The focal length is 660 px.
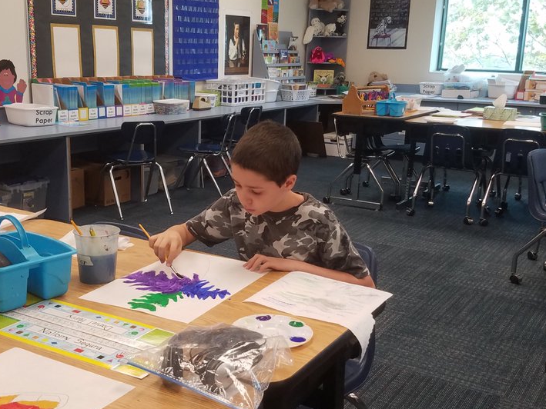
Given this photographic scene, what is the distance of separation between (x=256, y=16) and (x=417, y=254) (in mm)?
4051

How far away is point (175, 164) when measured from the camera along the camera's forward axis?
600cm

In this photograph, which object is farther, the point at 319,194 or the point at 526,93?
the point at 526,93

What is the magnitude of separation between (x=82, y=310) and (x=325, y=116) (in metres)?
6.92

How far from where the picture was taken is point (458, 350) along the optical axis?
9.74 feet

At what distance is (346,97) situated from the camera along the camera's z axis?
19.2 ft

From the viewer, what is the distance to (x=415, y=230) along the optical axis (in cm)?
496

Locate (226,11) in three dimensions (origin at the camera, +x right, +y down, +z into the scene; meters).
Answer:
(-0.49, -2.02, 6.94)

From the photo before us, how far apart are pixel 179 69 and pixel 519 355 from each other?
4.41m

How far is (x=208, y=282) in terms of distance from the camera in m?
1.54

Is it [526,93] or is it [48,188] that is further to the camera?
[526,93]

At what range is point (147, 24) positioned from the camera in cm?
591

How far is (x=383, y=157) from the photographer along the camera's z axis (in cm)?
573

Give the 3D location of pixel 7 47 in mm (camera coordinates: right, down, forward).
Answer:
(-1917, -1137, 4683)

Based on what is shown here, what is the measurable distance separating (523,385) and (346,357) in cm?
162

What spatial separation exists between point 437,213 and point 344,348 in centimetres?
437

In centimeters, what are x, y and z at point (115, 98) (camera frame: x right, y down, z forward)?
(-129, -87, 535)

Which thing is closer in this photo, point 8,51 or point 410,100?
point 8,51

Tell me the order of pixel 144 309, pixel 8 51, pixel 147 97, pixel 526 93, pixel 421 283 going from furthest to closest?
pixel 526 93
pixel 147 97
pixel 8 51
pixel 421 283
pixel 144 309

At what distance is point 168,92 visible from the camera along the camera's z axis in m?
5.97

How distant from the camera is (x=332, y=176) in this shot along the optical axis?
680 centimetres

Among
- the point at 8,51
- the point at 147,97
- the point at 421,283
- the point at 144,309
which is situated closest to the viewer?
the point at 144,309

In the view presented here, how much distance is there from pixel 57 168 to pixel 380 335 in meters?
2.70
